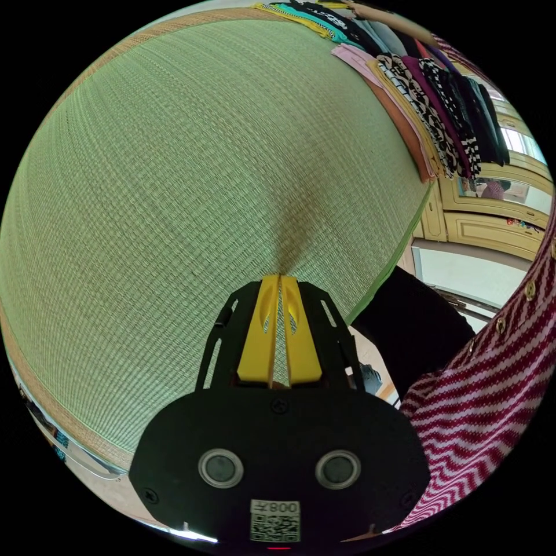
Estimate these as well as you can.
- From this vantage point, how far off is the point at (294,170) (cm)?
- 17 centimeters
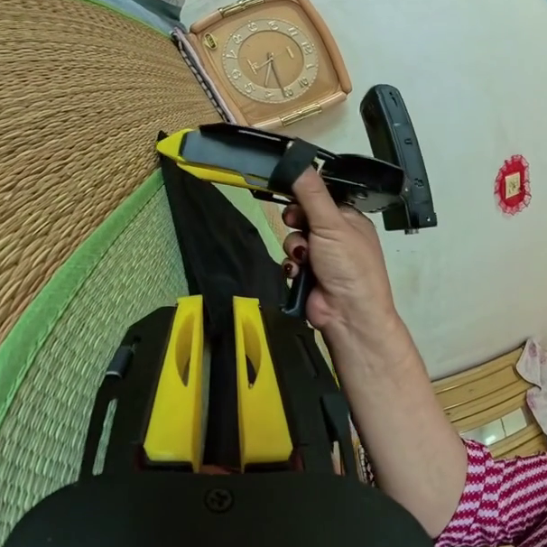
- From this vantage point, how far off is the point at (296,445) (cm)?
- 6 centimeters
